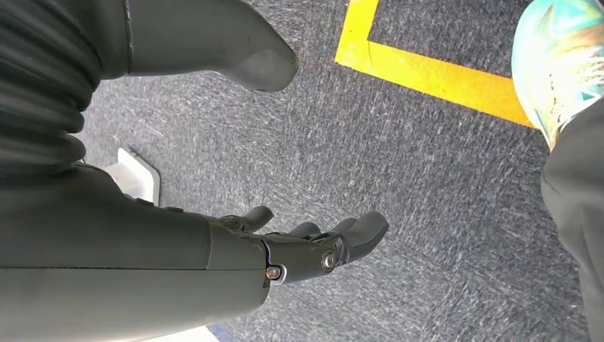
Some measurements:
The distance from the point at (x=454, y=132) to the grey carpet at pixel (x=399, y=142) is 0.098 meters.
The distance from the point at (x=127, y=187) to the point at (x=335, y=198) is 0.845 meters.
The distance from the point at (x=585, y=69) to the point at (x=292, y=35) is 0.502 meters.
